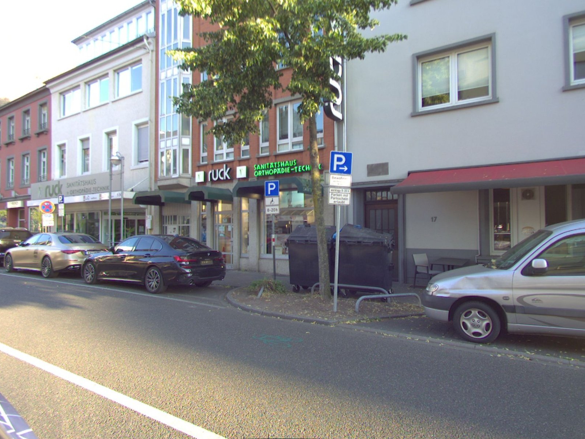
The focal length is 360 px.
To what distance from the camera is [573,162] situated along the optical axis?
7.77 metres

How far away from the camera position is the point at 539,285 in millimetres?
4652

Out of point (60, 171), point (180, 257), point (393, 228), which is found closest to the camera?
point (180, 257)

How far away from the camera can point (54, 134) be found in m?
21.0

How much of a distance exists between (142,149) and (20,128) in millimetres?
12981

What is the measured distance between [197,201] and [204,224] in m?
2.00

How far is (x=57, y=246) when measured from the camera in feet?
38.5

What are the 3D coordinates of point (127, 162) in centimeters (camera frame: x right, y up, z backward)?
(-786, 262, -1715)

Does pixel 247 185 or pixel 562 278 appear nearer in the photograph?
pixel 562 278

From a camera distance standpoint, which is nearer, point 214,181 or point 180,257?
point 180,257

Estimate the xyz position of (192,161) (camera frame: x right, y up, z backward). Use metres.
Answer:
(-4.04, 2.26, -14.64)

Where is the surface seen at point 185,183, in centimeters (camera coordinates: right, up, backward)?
(-430, 141, -1457)

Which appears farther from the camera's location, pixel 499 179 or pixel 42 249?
pixel 42 249

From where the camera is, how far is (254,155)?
1298 cm

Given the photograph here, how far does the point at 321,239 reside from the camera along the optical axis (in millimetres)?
7417

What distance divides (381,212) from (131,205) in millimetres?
11146

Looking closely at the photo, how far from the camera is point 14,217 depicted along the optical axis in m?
24.4

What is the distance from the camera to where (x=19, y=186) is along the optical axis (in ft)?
76.4

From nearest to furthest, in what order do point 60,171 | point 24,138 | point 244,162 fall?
point 244,162
point 60,171
point 24,138

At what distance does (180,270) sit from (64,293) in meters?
2.90

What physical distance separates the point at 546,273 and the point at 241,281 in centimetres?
816

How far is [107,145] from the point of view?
60.4ft

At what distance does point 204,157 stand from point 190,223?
268 centimetres
